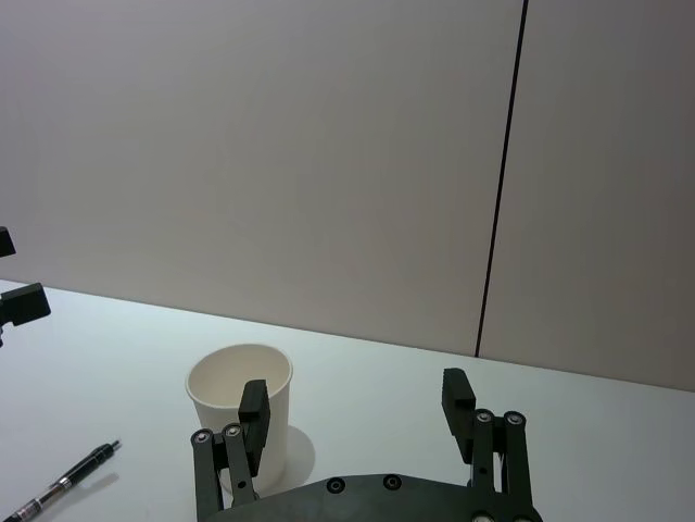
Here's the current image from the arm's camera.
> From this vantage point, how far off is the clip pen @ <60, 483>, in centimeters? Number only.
37.8
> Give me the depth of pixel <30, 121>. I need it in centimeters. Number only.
61.4
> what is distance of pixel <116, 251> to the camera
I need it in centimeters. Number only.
67.0
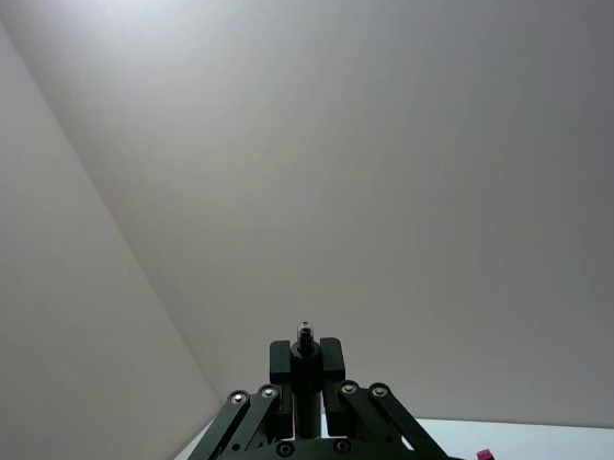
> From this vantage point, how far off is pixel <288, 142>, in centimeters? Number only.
57.6
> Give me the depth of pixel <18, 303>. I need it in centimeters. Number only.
68.8
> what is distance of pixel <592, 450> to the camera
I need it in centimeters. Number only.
49.4
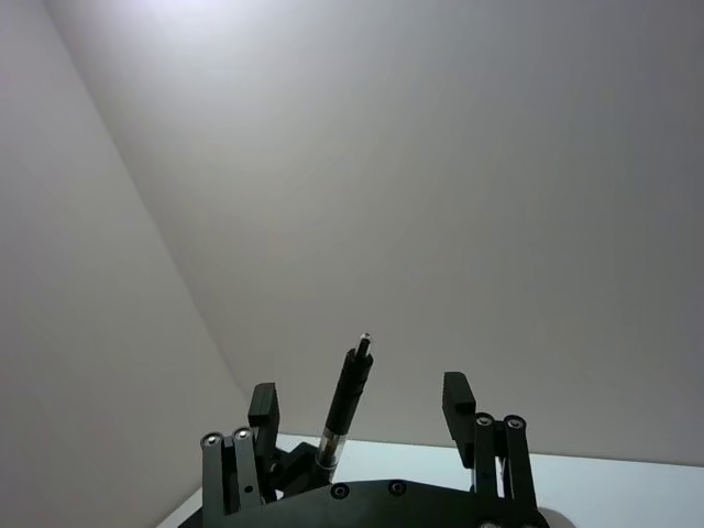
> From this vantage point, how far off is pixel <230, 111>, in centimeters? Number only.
68.8
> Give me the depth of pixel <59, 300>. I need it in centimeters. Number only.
70.7
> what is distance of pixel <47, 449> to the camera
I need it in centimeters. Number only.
66.0
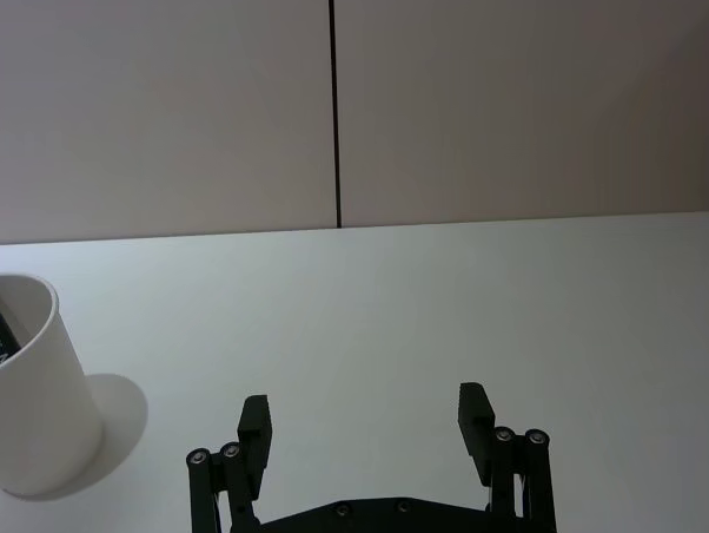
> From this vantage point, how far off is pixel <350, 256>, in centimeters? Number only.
44.2
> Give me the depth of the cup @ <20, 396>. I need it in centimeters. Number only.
22.8
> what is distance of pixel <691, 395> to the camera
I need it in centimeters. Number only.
33.3
